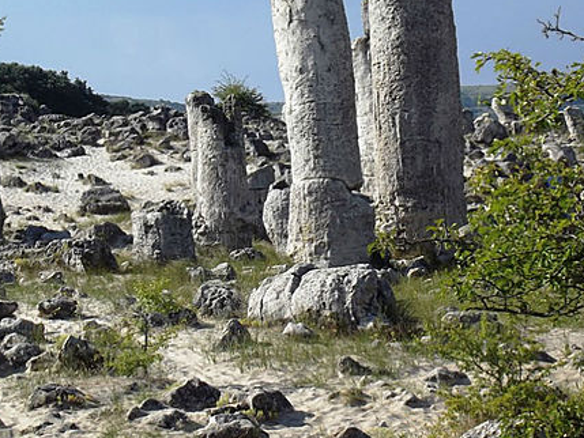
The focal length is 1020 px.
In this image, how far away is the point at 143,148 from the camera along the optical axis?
28457 millimetres

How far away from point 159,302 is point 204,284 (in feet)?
3.69

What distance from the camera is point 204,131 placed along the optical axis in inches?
695

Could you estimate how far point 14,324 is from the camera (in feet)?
36.0

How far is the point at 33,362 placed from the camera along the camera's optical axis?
9.33 m

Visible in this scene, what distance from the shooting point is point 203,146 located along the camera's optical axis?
696 inches

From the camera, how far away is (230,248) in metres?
17.0

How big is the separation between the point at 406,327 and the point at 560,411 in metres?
6.73

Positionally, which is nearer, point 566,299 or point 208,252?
point 566,299

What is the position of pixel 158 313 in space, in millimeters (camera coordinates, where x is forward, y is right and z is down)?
(10983, -1423, 1007)

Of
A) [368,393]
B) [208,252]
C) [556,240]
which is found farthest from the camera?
[208,252]

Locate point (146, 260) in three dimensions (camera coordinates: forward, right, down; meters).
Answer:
(15.12, -2.14, 0.61)

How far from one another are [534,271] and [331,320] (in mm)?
7080

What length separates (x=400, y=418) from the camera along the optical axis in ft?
24.7

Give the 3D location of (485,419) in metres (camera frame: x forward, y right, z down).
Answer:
(6.70, 1.26, 1.30)

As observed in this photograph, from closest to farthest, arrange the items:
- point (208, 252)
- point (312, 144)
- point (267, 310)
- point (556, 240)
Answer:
1. point (556, 240)
2. point (267, 310)
3. point (312, 144)
4. point (208, 252)

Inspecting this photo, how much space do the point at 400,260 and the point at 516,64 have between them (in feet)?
34.8

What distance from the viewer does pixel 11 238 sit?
57.4 feet

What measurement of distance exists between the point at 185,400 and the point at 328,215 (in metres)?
5.55

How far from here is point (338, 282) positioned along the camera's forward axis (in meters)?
10.5

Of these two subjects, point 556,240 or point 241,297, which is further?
point 241,297

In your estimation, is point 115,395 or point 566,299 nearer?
point 566,299

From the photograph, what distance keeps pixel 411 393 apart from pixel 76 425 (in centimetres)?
256
